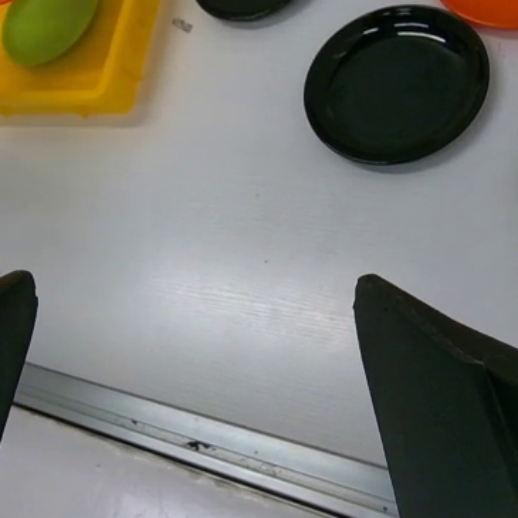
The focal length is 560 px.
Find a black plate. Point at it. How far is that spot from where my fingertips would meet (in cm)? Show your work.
Where the fingertips would meet: pixel (192, 285), depth: about 14.9 cm
Black plate: pixel (398, 81), depth: about 47.8 cm
Forward = object depth - fingertip depth = 47.8 - 14.9 = 32.9 cm
Right of the fingertips: about 16.4 cm
Down from the fingertips: about -13.2 cm
Distance = sqrt(forward^2 + right^2 + down^2) = sqrt(32.9^2 + 16.4^2 + (-13.2)^2) = 39.1 cm
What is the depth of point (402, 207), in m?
0.447
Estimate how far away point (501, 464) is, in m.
0.072
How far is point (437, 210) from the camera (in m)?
0.434
